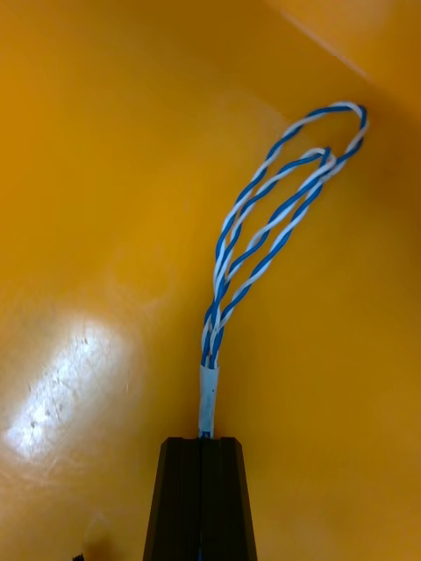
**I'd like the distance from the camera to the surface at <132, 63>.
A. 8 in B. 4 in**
B. 4 in

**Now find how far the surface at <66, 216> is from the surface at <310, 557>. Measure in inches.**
5 in

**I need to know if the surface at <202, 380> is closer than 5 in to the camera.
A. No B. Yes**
B. Yes

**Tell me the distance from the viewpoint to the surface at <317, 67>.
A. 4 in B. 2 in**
A. 4 in

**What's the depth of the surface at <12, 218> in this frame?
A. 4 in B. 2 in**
A. 4 in

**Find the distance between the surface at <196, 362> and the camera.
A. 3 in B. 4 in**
B. 4 in

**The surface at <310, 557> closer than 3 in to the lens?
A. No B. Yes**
A. No

